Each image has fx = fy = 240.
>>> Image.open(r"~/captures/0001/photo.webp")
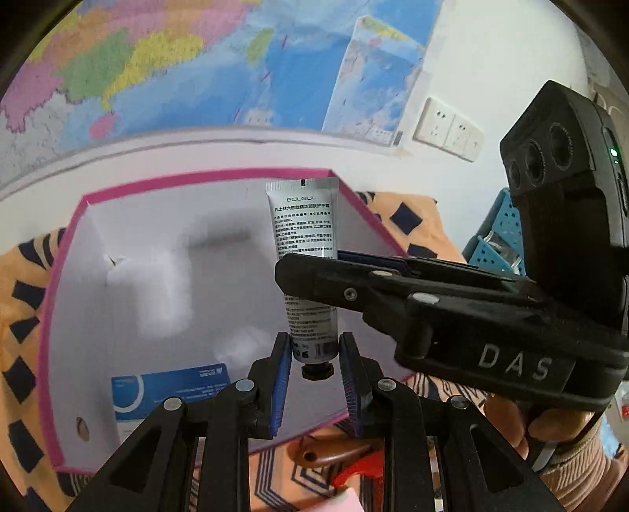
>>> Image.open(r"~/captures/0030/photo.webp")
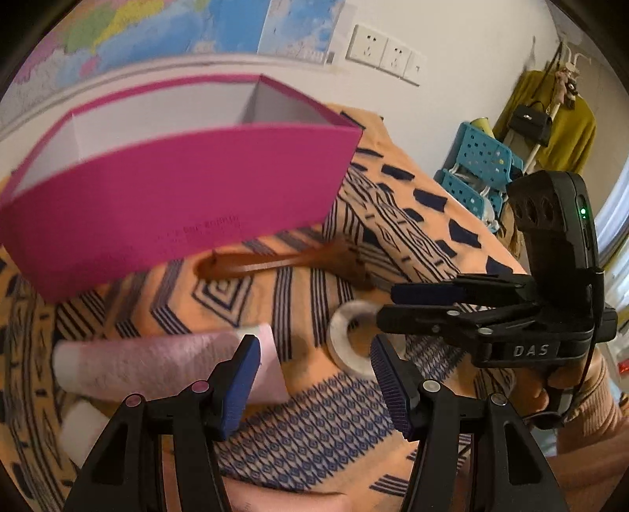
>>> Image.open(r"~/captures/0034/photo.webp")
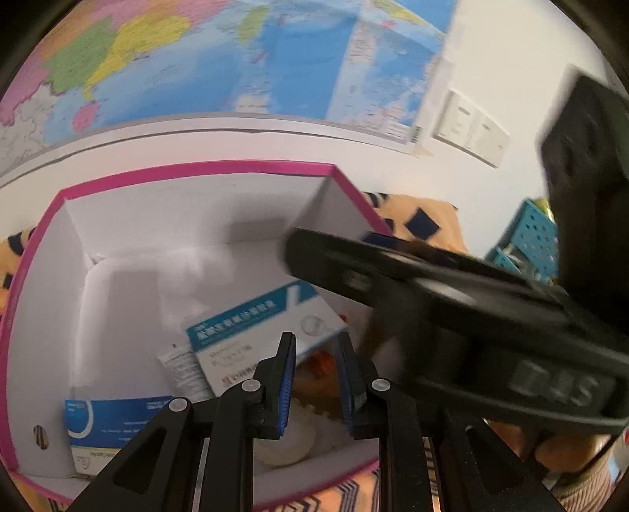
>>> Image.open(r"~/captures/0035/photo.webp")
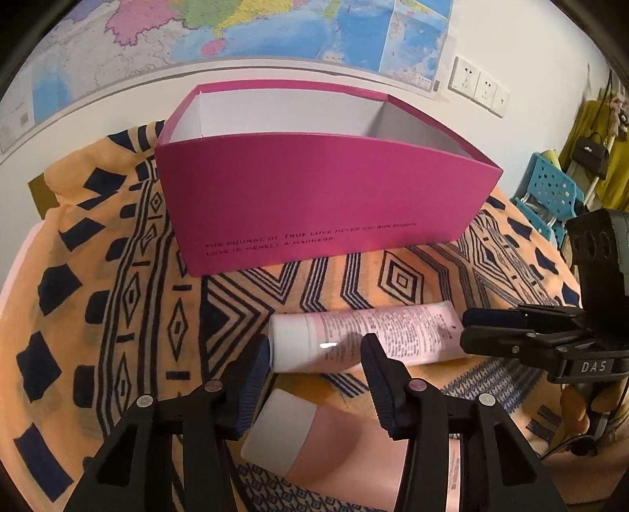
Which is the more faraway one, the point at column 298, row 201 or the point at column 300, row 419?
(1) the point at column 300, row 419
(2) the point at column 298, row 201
(2) the point at column 298, row 201

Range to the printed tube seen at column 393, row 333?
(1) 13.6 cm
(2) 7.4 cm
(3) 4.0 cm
(1) 13.6 cm

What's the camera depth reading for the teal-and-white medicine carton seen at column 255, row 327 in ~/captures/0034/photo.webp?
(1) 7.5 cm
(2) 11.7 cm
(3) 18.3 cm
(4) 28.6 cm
(3) 18.3 cm

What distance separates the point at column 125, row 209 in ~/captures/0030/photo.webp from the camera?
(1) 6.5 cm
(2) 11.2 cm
(2) 11.2 cm

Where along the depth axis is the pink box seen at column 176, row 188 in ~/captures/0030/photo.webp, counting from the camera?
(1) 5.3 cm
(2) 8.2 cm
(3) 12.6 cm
(3) 12.6 cm

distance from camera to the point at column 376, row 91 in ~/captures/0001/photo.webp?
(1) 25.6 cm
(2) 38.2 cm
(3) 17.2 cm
(1) 25.6 cm

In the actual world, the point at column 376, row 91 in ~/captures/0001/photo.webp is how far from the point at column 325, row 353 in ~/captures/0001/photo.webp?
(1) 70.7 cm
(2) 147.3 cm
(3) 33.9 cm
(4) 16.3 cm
(3) 33.9 cm

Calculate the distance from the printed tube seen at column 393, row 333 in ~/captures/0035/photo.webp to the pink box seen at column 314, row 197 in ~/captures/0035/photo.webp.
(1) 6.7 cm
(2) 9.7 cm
(2) 9.7 cm

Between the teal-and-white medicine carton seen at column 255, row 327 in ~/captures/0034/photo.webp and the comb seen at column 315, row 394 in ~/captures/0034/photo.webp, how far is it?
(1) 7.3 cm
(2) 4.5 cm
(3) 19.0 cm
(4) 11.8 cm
(1) 7.3 cm

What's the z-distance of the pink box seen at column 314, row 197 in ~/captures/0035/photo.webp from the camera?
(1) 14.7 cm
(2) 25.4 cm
(1) 14.7 cm

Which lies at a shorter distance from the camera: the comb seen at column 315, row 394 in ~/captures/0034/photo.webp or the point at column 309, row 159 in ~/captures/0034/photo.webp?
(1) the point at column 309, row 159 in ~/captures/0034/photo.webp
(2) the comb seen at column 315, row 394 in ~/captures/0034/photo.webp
(2) the comb seen at column 315, row 394 in ~/captures/0034/photo.webp

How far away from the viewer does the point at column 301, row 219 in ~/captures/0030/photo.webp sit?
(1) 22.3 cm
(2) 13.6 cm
(1) 22.3 cm

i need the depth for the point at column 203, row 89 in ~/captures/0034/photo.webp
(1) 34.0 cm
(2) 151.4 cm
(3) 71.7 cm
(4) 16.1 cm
(4) 16.1 cm

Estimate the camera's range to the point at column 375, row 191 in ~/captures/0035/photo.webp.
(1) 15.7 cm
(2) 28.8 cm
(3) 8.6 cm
(1) 15.7 cm

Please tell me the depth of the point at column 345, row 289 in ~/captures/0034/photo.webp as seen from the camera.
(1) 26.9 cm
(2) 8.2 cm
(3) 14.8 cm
(2) 8.2 cm

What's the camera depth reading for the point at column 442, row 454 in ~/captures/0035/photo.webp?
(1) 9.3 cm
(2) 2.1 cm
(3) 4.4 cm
(3) 4.4 cm

